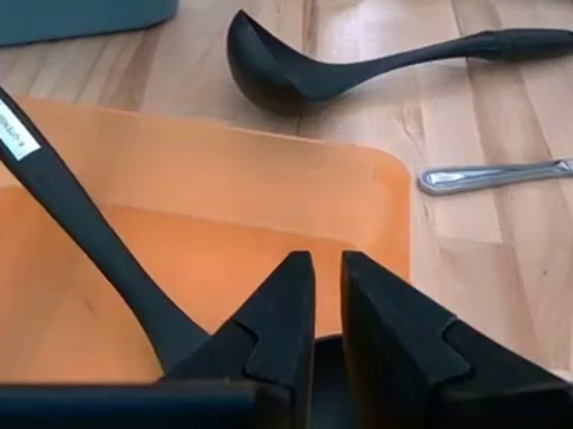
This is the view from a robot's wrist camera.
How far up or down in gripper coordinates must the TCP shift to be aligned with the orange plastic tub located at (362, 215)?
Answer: Down by 74 mm.
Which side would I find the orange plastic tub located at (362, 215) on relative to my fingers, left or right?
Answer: Right.
